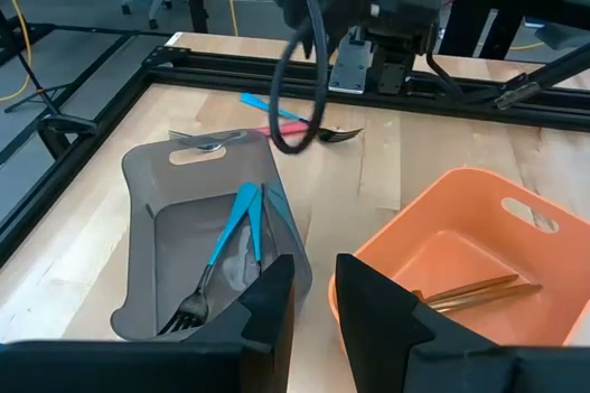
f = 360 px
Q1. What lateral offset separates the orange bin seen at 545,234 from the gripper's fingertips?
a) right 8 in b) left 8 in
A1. a

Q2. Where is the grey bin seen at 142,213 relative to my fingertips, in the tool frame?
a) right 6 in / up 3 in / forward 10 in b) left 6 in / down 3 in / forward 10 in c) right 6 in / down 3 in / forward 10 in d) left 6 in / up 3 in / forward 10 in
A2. b

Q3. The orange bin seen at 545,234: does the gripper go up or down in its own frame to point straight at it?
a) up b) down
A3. b

